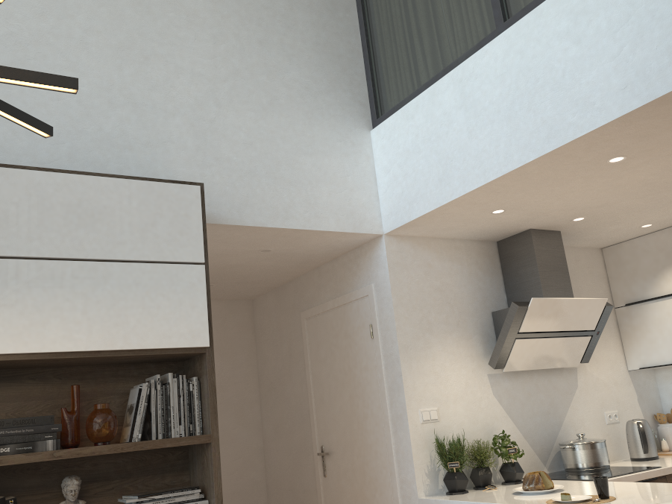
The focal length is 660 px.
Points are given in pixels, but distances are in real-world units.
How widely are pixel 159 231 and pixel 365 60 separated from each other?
2098 mm

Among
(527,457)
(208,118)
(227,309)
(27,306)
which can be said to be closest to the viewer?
(27,306)

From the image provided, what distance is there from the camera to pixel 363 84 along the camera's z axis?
4371mm

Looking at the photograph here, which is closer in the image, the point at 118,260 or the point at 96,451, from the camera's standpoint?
the point at 96,451

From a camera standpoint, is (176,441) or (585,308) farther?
(585,308)

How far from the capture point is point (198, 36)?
3.80m

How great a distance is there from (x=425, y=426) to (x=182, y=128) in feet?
7.22

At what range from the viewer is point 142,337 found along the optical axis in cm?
283

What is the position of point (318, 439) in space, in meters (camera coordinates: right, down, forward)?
(-0.13, 1.33, 4.70)

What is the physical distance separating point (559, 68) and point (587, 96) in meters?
0.22

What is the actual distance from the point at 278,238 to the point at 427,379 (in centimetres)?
123

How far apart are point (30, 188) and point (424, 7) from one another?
2470 mm

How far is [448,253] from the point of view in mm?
4356

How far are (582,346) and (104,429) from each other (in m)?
3.19

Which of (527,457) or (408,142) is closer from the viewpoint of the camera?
(408,142)

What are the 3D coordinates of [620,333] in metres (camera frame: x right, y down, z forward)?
(2.14, 0.62, 5.05)

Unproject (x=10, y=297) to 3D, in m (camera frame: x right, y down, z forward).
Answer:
(-1.29, 0.18, 2.60)

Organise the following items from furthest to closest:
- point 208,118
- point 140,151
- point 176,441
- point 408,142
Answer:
point 408,142 → point 208,118 → point 140,151 → point 176,441

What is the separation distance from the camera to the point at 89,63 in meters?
3.41

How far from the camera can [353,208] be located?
405cm

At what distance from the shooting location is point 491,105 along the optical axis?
3.37 metres

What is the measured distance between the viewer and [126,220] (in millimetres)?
2931

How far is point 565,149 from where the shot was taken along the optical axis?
3035mm
